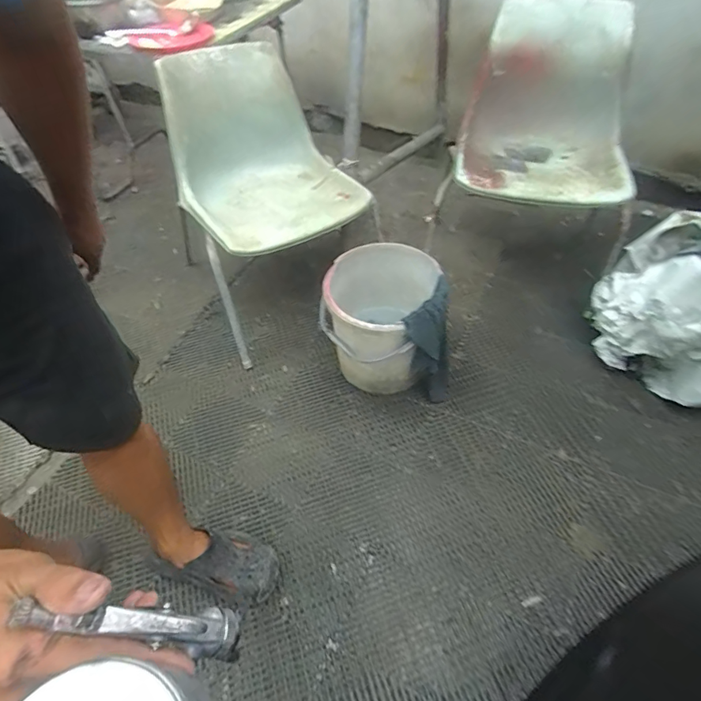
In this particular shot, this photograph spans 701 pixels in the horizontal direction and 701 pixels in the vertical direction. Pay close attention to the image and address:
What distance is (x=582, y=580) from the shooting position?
0.925m

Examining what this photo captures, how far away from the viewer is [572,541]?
97.2cm

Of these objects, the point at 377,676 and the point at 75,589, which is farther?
the point at 377,676

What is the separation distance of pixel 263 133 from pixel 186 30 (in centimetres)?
37.8

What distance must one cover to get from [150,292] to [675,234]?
5.020 ft

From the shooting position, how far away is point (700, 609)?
0.392 m

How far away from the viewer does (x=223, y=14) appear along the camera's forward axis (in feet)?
4.654

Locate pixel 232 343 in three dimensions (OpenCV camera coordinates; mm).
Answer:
(-361, -20, 1363)

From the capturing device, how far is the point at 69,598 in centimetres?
24.5

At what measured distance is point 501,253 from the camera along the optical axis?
1.548 m

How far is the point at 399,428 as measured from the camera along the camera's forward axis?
3.816 ft

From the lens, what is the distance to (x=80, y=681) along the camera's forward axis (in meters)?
0.179

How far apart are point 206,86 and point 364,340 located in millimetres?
876

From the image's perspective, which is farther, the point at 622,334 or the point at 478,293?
the point at 478,293

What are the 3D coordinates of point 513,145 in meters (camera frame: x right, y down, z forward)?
(0.479, -0.601, 1.306)

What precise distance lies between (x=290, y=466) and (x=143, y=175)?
5.152 ft

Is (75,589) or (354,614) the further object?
(354,614)

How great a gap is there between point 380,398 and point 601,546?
600mm

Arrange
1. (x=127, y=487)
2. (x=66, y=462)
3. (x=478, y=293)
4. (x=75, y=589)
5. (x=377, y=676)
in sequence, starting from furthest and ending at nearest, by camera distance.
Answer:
(x=478, y=293), (x=66, y=462), (x=377, y=676), (x=127, y=487), (x=75, y=589)

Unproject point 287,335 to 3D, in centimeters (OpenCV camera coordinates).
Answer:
(-19.7, -4.8, 138.8)

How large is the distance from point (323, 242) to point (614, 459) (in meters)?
1.090

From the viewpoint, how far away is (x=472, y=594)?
917 mm

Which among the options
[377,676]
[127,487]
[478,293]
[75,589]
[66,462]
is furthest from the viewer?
[478,293]
